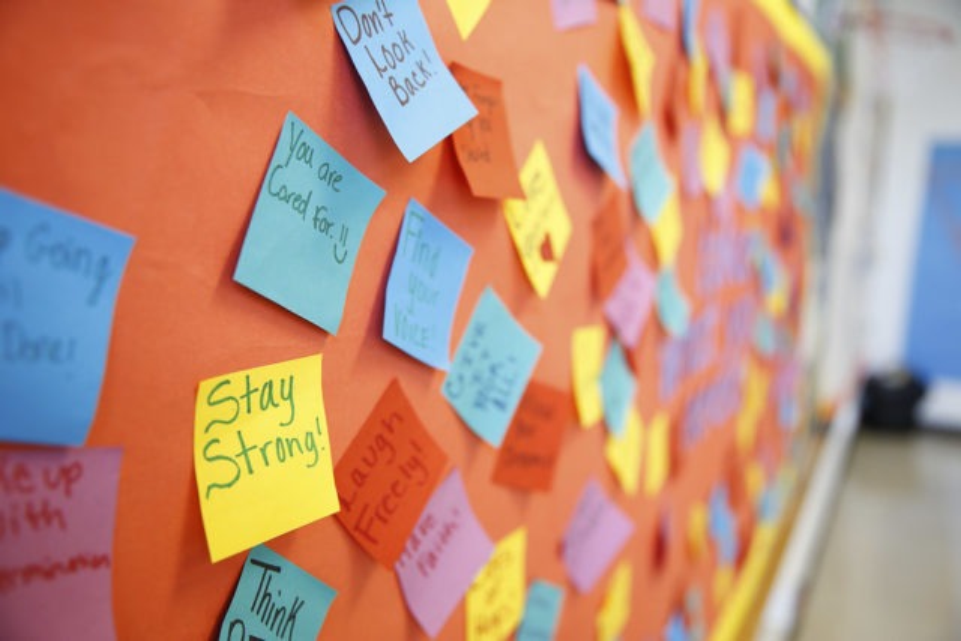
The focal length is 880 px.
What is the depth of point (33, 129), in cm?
29.6
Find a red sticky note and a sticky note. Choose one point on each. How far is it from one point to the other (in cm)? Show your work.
Red sticky note: pixel (388, 476), depth ≈ 44.8 cm
Sticky note: pixel (307, 227), depth ≈ 38.3 cm
Difference across the image ≈ 12.3 cm
Depth difference = 44.8 − 38.3 = 6.5 cm
Total distance = √(difference across the image² + depth difference²) = √(12.3² + 6.5²) = 13.9 cm
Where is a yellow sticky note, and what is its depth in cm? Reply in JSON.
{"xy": [262, 454], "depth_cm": 37.7}
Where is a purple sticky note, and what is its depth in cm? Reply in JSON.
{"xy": [593, 538], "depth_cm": 71.8}
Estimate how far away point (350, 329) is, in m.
0.415
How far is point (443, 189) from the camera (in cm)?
46.3
